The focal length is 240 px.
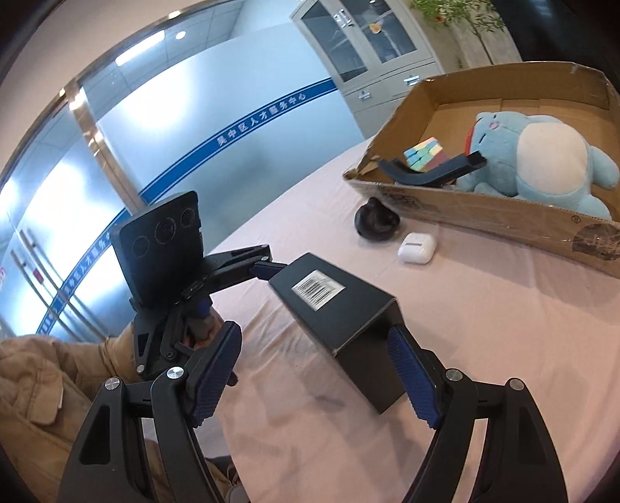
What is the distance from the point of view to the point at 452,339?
0.570 ft

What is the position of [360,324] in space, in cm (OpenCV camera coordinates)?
(2.4, 2.8, 10.7)

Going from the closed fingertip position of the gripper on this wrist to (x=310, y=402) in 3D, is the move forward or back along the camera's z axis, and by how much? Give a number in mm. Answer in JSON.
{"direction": "forward", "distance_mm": 72}

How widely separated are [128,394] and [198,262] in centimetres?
12.1

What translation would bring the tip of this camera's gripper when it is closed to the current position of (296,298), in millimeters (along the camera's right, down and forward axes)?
(-8, -17, 8)

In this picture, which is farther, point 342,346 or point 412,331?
point 412,331

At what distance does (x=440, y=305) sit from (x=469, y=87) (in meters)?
0.453

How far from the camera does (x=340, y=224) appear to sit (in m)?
0.434

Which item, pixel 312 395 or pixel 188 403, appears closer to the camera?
pixel 188 403

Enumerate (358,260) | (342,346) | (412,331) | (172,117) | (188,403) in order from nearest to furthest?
1. (188,403)
2. (342,346)
3. (412,331)
4. (358,260)
5. (172,117)

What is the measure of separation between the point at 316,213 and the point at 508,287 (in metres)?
0.428

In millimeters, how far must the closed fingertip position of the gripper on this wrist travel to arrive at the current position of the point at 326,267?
41

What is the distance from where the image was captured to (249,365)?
0.279 metres

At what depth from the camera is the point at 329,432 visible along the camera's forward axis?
168 millimetres

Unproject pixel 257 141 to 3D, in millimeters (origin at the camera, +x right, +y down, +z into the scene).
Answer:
(-329, -796, 1395)

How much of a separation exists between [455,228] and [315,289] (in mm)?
230

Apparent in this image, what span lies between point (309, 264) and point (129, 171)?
1591mm

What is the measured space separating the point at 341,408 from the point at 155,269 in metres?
0.183

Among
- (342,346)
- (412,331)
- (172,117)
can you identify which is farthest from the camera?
(172,117)

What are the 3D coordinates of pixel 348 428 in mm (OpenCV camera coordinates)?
(33, 135, 163)

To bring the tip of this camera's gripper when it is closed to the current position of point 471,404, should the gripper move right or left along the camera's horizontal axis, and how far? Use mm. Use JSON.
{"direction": "right", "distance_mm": 50}

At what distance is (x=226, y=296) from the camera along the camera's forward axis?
458mm

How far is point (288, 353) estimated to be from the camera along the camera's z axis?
26.4 cm

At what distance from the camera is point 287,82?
130.6 centimetres

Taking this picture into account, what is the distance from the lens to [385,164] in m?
0.288

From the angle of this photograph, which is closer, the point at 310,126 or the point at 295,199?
the point at 295,199

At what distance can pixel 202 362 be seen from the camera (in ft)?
0.264
